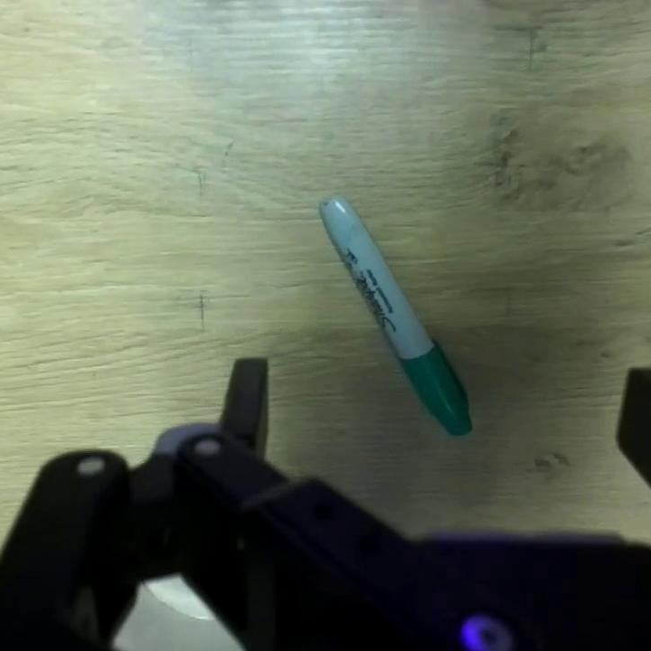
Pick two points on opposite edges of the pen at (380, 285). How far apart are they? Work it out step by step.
Real size ≈ 14.0 cm
Edge pixels: (330, 198), (465, 434)
Apparent size = √((465 - 330)² + (434 - 198)²) = 272 px
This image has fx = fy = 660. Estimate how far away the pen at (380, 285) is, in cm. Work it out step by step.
Depth = focal length · real size / apparent size = 660 · 14.0 / 272 = 34.0 cm
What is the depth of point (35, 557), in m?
0.088
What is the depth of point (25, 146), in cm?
31.1
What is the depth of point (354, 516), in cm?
9.1
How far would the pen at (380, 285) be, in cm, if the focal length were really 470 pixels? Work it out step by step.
Depth = focal length · real size / apparent size = 470 · 14.0 / 272 = 24.2 cm
